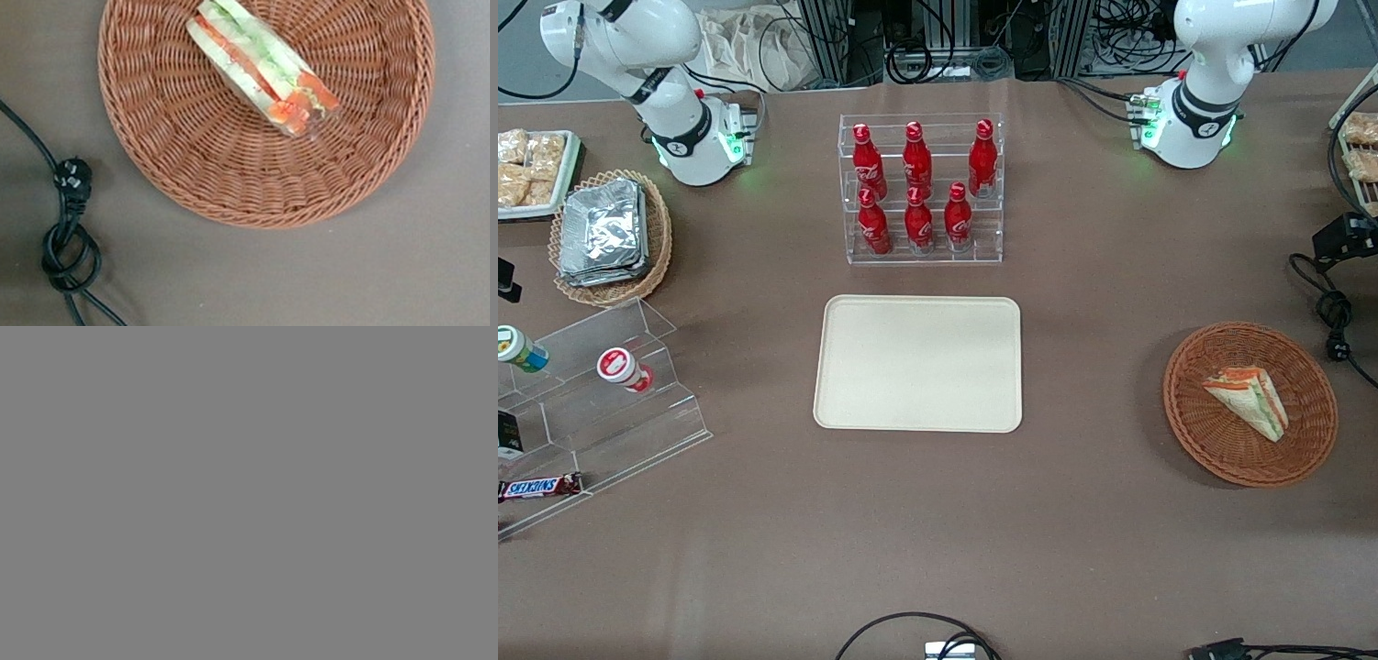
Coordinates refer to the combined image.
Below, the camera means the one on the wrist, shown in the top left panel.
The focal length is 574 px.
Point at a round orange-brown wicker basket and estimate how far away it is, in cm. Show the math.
Position in the image: (368, 95)
Edge pixels: (97, 57), (434, 57)
Apparent span = 434 − 97 = 337 px
Real span ≈ 29.2 cm
Depth = focal length × real span ÷ apparent span = 574 × 29.2 ÷ 337 = 49.7 cm
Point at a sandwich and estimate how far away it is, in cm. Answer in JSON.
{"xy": [261, 65], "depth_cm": 44.1}
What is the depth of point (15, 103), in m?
0.565
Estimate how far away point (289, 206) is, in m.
0.532
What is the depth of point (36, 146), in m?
0.572
